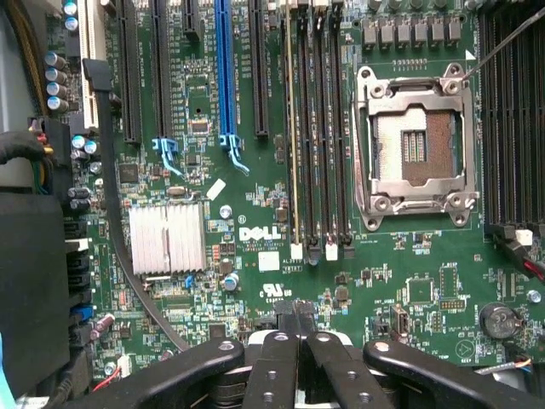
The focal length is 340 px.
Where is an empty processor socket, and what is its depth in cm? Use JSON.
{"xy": [417, 149], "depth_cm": 21.0}
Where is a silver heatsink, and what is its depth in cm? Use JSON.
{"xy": [166, 239], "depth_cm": 21.0}
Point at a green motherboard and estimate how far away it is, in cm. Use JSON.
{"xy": [255, 281], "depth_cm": 21.7}
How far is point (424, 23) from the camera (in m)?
0.208
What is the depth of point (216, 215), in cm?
21.6
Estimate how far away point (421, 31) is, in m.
0.203
